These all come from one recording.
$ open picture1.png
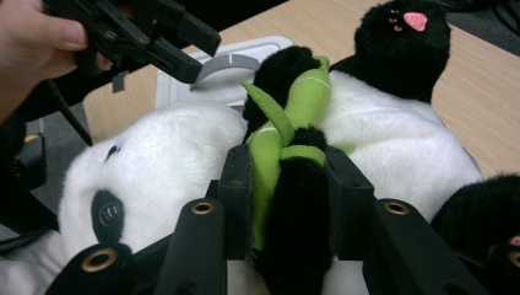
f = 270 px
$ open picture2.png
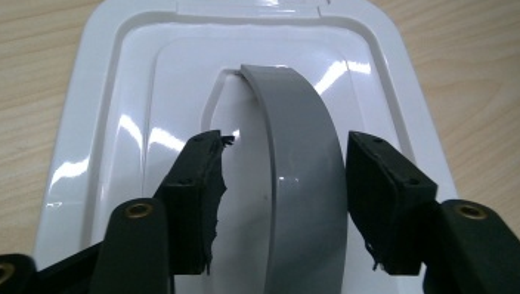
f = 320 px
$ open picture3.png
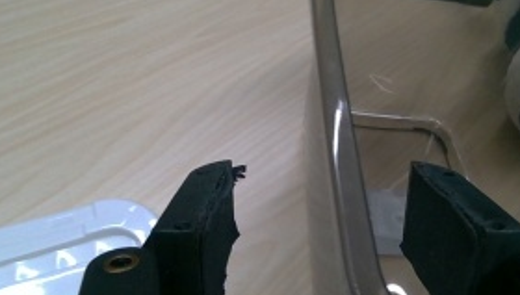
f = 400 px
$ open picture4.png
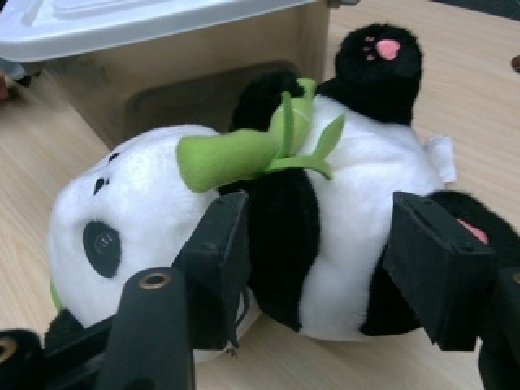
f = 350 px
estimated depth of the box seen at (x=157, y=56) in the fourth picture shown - 9.6 in
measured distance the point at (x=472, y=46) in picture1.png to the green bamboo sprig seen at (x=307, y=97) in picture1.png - 18.2 in
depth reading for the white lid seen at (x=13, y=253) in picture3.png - 9.0 in
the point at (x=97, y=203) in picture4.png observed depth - 6.2 in
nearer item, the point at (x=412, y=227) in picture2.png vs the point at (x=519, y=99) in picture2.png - the point at (x=412, y=227) in picture2.png
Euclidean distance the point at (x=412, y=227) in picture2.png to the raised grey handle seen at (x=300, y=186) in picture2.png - 1.1 in
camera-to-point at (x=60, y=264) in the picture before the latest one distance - 9.0 in
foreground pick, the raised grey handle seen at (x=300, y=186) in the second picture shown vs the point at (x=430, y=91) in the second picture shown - the raised grey handle seen at (x=300, y=186) in the second picture shown
